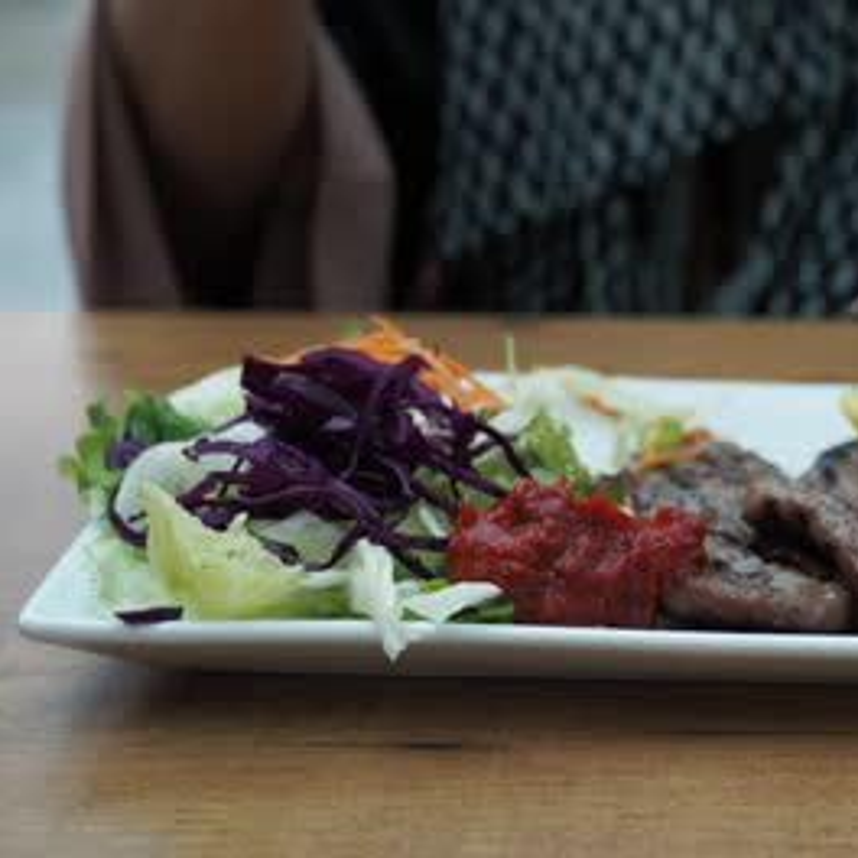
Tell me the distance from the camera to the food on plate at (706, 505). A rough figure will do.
Roughly 59 cm
